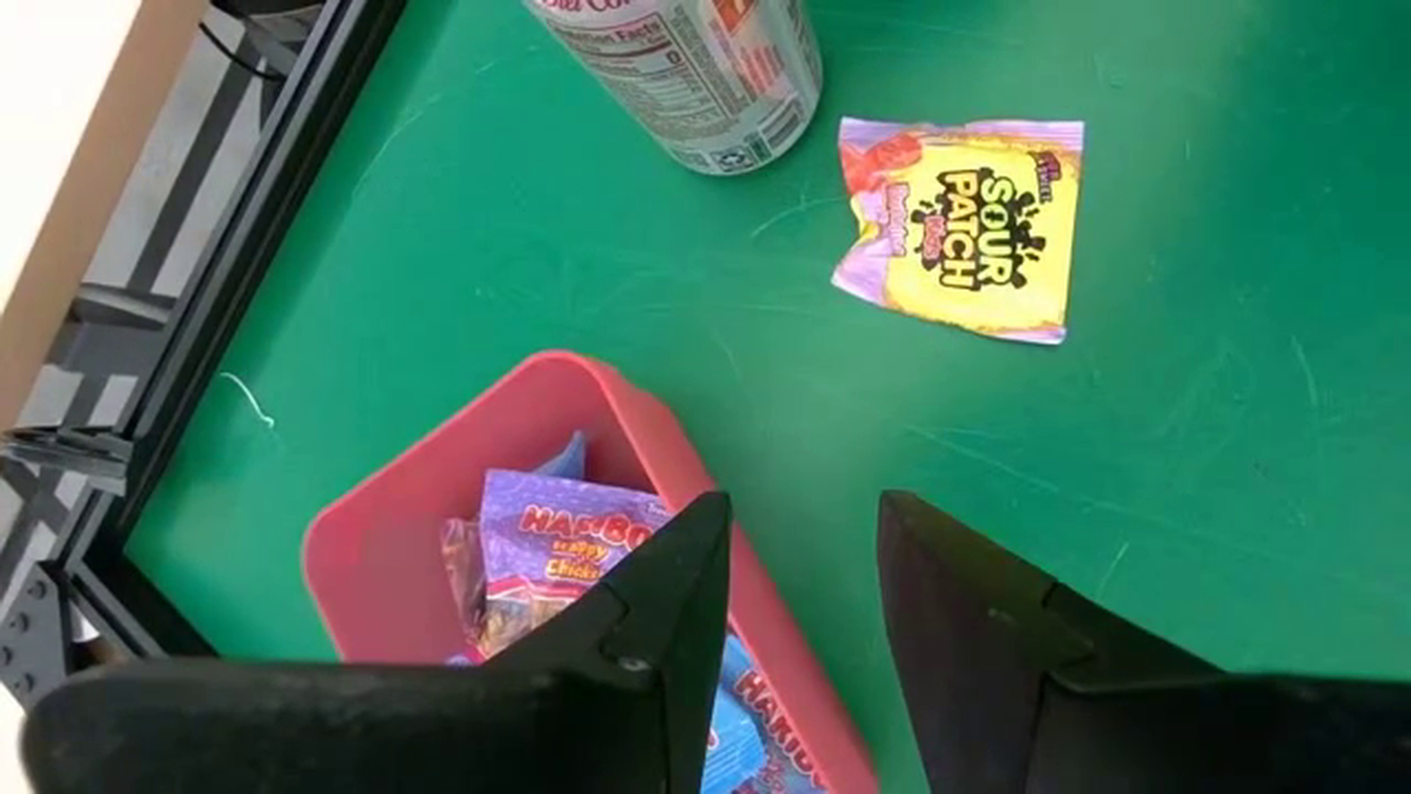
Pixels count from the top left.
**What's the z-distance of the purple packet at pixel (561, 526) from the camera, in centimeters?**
24.3 centimeters.

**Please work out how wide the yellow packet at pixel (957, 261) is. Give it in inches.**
2.6 inches.

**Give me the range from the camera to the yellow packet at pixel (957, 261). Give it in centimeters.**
22.7 centimeters.

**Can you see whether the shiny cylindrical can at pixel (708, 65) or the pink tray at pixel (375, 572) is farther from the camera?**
The pink tray.

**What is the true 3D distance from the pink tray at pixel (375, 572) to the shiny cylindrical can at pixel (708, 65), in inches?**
8.0 inches.

